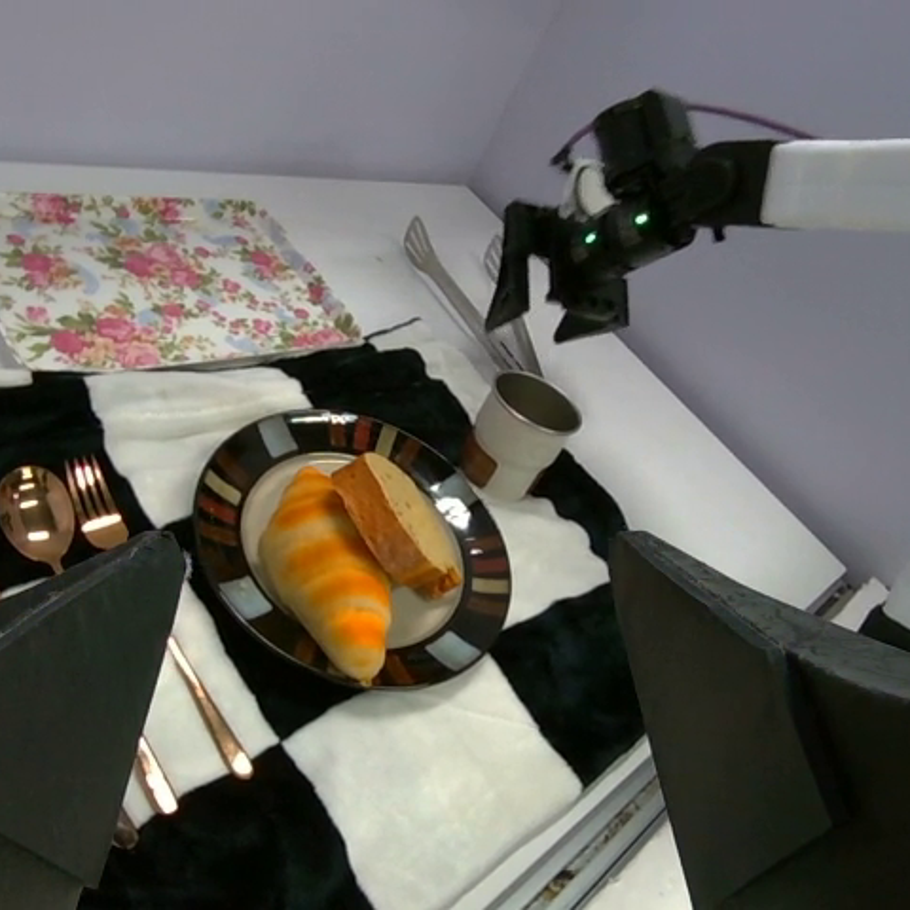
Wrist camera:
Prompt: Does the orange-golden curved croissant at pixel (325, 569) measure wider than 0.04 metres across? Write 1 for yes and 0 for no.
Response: 1

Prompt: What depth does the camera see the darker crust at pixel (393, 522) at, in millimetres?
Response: Roughly 427 millimetres.

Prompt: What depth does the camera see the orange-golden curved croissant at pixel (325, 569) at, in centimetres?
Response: Close to 42.6 centimetres.

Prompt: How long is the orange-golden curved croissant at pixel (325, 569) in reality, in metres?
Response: It measures roughly 0.123 metres.

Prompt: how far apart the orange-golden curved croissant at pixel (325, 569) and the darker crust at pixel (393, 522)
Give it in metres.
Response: Somewhere around 0.048 metres.

